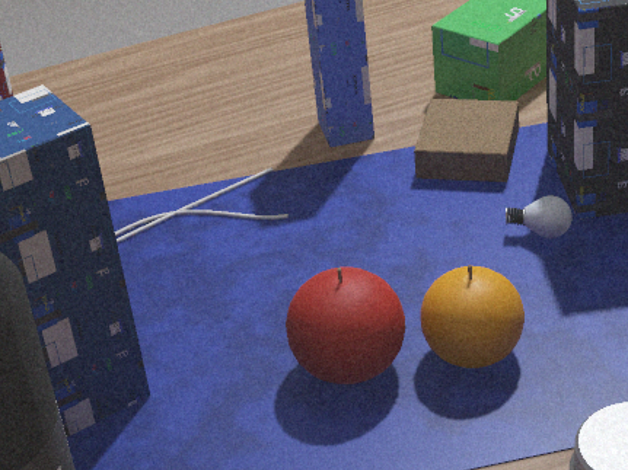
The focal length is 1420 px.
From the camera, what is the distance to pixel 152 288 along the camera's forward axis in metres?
1.031

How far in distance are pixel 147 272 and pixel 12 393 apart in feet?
1.321

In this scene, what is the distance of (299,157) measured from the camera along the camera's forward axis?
115.9 cm

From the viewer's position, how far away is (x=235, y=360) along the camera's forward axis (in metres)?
0.956

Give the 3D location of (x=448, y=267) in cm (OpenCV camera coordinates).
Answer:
(9.6, 2.3, 101.6)

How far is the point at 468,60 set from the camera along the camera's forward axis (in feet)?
3.867

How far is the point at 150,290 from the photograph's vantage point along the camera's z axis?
103.0cm

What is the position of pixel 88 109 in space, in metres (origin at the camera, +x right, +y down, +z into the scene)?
(-0.198, -0.110, 1.259)

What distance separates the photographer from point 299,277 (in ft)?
3.361

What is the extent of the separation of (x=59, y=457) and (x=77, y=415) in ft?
0.707

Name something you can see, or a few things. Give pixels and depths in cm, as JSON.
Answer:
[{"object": "bulb", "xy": [542, 217], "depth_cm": 101.4}, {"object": "box", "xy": [605, 77], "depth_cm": 98.0}]

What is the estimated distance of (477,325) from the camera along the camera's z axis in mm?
885

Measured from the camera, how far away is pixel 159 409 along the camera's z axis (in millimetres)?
923
